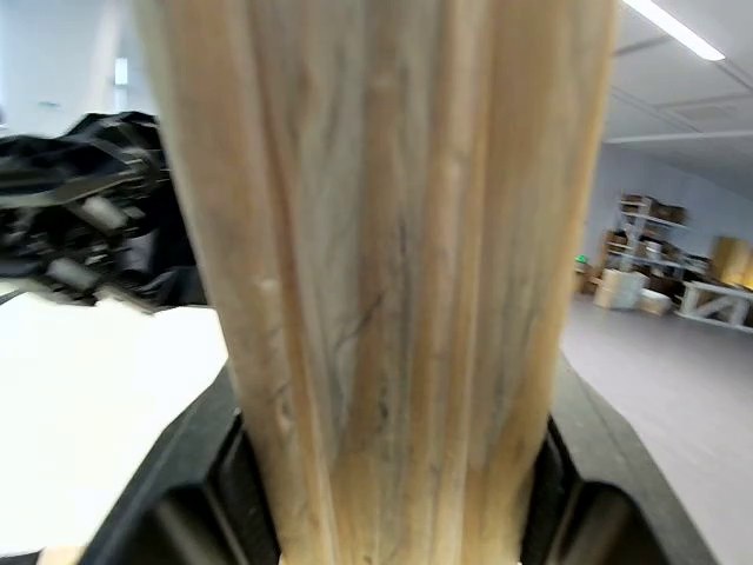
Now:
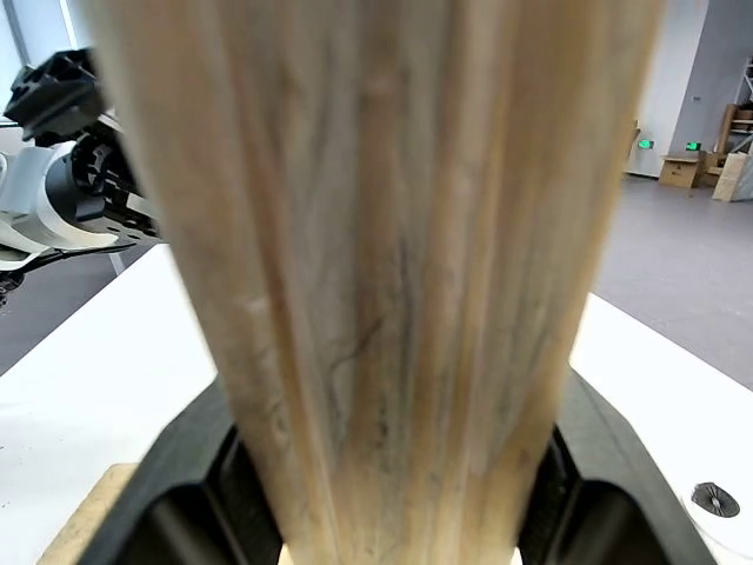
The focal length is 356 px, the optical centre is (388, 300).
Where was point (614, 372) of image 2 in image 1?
hidden
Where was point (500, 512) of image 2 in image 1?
moved
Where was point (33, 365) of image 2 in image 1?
out of view
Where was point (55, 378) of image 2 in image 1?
out of view
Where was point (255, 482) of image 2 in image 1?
on the gripper
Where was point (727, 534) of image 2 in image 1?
out of view
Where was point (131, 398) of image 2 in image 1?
out of view
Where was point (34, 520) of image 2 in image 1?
out of view
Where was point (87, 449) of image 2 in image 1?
out of view
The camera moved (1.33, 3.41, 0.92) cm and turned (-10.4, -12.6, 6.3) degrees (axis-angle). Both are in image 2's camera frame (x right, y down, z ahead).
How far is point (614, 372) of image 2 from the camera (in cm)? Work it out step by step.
In image 1: hidden, so can't triangulate
Estimated depth ≈ 32.3 cm
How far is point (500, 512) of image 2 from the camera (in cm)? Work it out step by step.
In image 1: it moved, so can't triangulate
Estimated depth ≈ 6.2 cm
